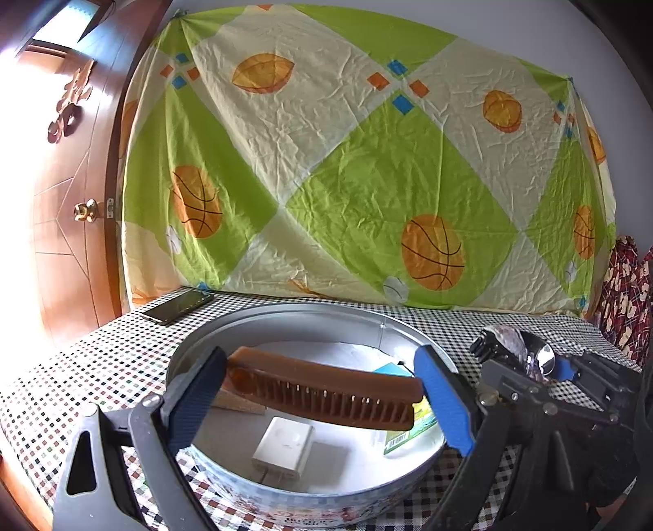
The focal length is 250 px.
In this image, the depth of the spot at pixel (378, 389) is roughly 9.8 centimetres.
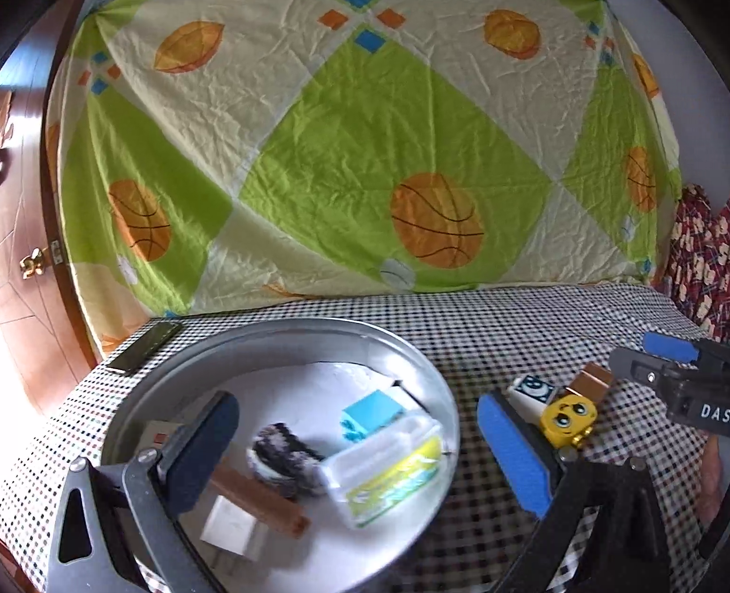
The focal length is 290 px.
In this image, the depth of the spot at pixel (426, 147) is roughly 38.5 centimetres.
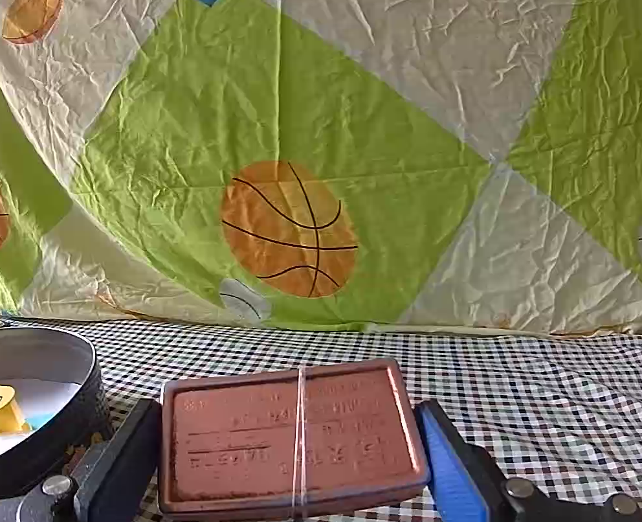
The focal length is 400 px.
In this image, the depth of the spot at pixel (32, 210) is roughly 47.8 centimetres.
